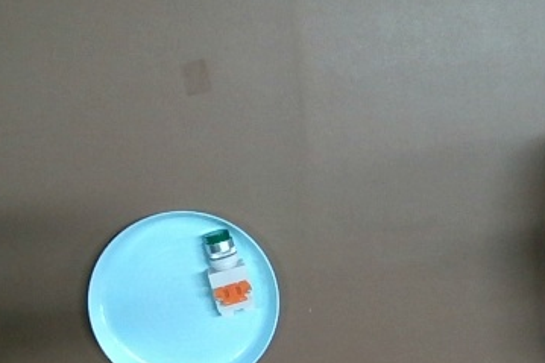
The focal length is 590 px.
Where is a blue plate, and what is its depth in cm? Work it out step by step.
Location: (160, 328)
Endpoints: (88, 302), (278, 302)
Apparent size = 278 - 88 = 190 px
True size ≈ 18.4 cm
Distance from the camera = focal length × true size / apparent size = 590 × 18.4 / 190 = 57.1 cm
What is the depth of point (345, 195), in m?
0.569
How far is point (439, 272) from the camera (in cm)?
58.7
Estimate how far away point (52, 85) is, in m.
0.538
